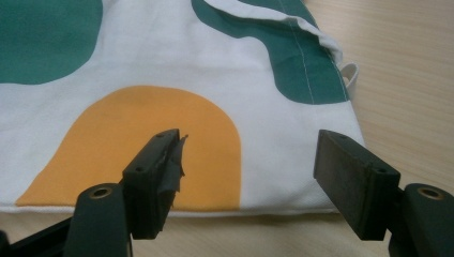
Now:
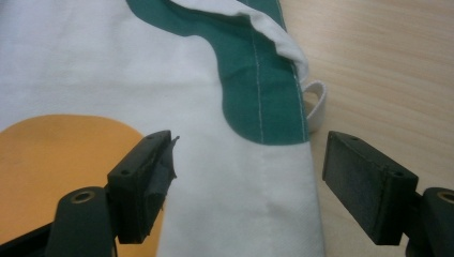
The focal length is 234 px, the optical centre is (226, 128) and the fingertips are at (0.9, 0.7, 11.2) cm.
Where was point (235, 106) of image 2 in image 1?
[286, 82]
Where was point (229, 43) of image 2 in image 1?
[277, 41]
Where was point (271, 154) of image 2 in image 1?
[321, 110]
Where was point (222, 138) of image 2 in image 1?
[278, 103]
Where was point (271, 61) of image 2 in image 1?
[313, 51]
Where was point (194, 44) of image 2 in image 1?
[247, 43]
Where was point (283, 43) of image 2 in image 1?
[323, 36]
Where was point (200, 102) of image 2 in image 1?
[256, 82]
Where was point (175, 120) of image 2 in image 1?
[238, 93]
